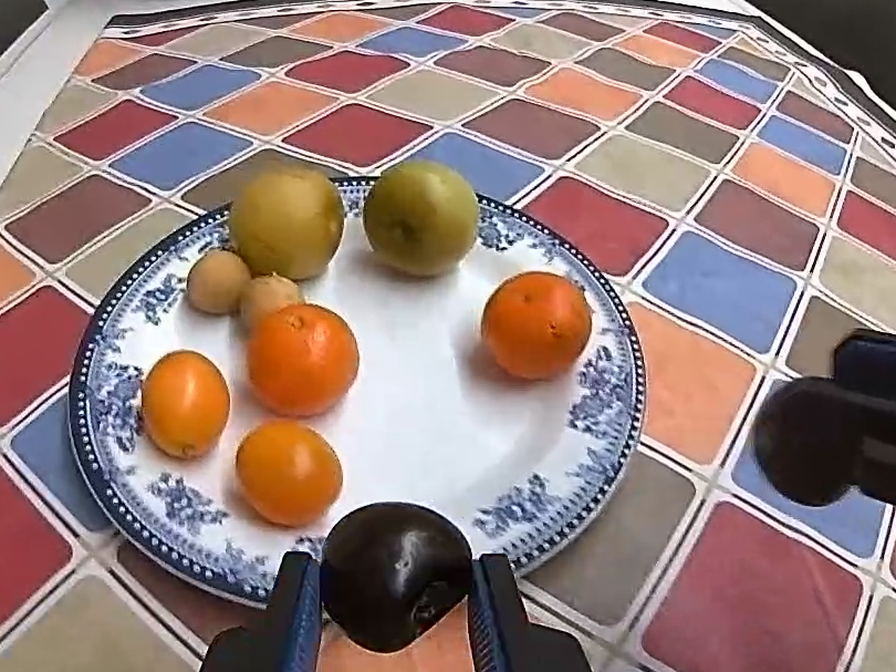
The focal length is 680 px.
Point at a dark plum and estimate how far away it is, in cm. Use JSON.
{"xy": [399, 577], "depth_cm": 11.6}
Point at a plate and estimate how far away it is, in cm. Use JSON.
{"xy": [547, 425], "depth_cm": 23.9}
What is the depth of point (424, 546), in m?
0.120
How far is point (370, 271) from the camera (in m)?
0.297
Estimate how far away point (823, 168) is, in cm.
39.0
